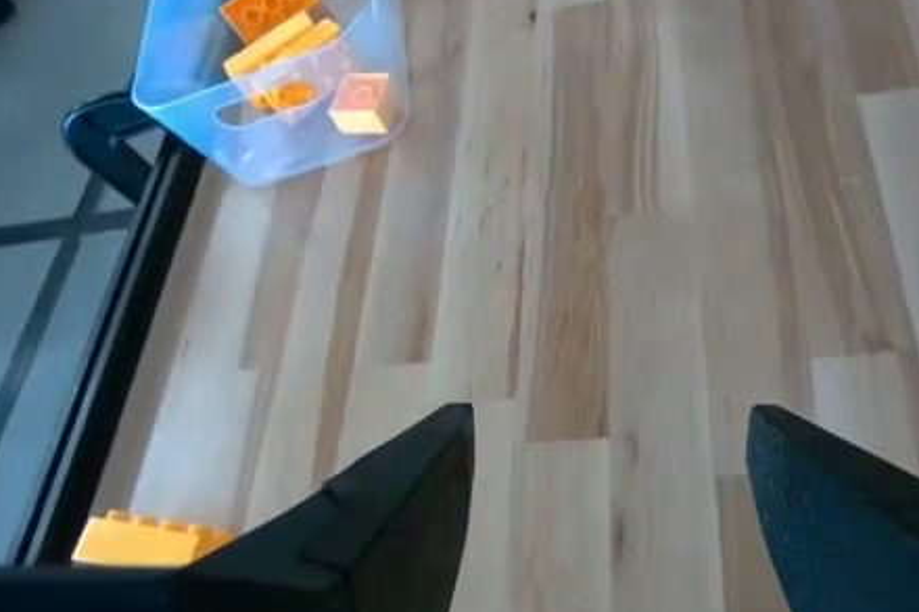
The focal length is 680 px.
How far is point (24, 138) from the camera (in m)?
2.130
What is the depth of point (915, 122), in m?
0.333
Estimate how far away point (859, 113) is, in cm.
34.4
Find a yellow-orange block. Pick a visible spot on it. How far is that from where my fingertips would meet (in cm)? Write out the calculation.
Where the fingertips would meet: pixel (623, 440), depth ≈ 11.0 cm
Yellow-orange block: pixel (362, 103), depth ≈ 38.8 cm
Forward = object depth - fingertip depth = 38.8 - 11.0 = 27.8 cm
Right of the fingertips ≈ -12.4 cm
Down from the fingertips ≈ -14.5 cm
Distance = √(forward² + right² + down²) = √(27.8² + (-12.4)² + (-14.5)²) = 33.7 cm
